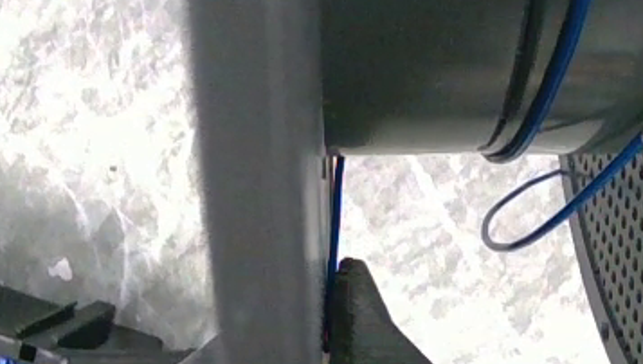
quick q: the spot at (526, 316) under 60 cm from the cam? Yes.
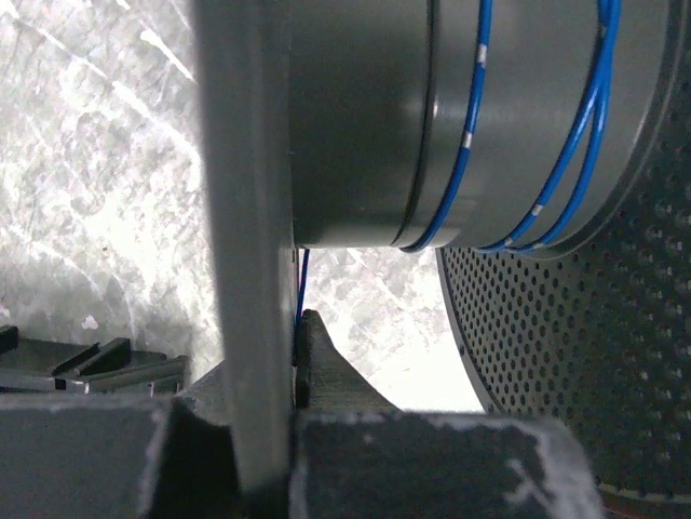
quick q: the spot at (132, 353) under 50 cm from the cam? Yes.
